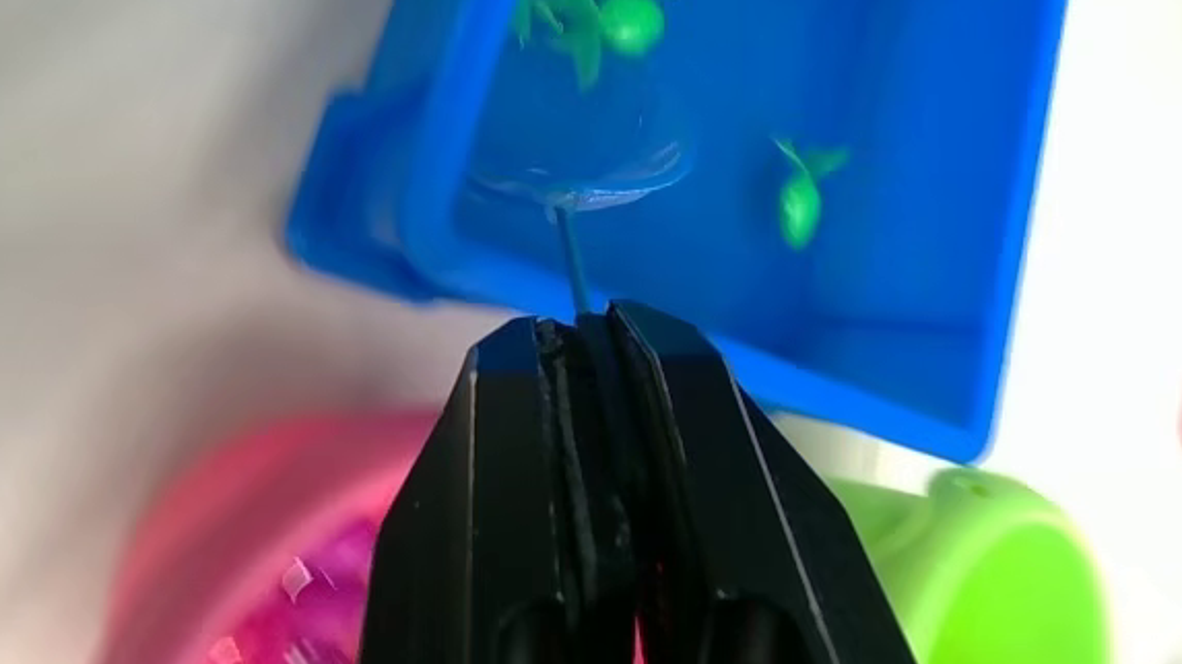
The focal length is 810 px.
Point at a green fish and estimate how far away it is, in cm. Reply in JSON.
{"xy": [801, 196], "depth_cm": 27.9}
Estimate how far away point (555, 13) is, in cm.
22.8
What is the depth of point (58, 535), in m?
0.184
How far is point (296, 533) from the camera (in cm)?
12.7
